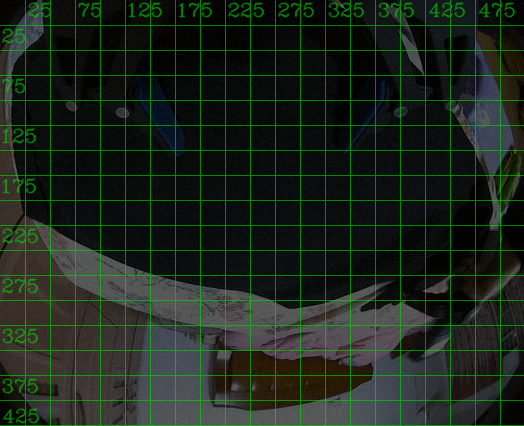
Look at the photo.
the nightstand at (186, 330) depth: 130 centimeters
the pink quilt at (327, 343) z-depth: 98 centimeters
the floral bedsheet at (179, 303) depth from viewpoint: 31 centimeters
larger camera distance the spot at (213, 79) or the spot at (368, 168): The spot at (368, 168)
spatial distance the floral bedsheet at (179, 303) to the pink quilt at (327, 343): 108 centimeters
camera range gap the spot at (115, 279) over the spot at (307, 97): 17 centimeters
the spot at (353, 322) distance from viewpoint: 48 centimeters
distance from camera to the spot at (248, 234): 16 centimeters
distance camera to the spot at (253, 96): 9 centimeters
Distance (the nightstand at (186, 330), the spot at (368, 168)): 167 centimeters
